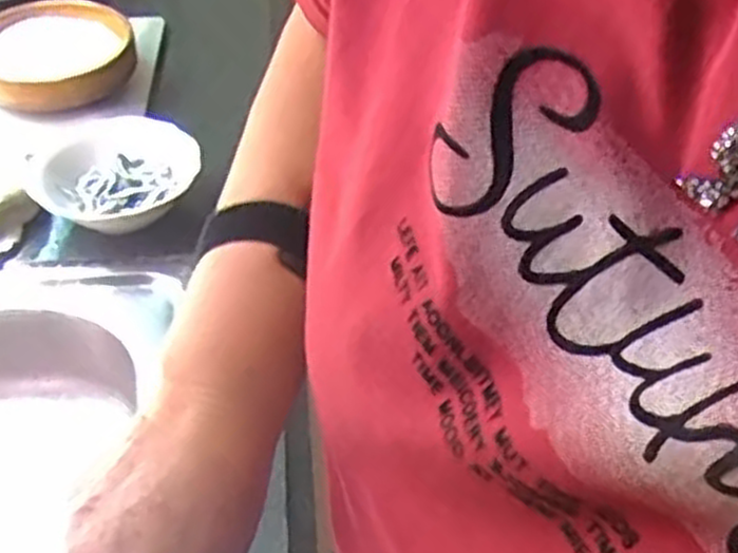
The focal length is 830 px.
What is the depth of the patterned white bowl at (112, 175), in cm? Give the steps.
Edge pixels: (25, 171), (201, 171)
Actual size ≈ 15.0 cm
Apparent size = 201 - 25 = 176 px
Depth = focal length · actual size / apparent size = 830 · 15.0 / 176 = 70.7 cm
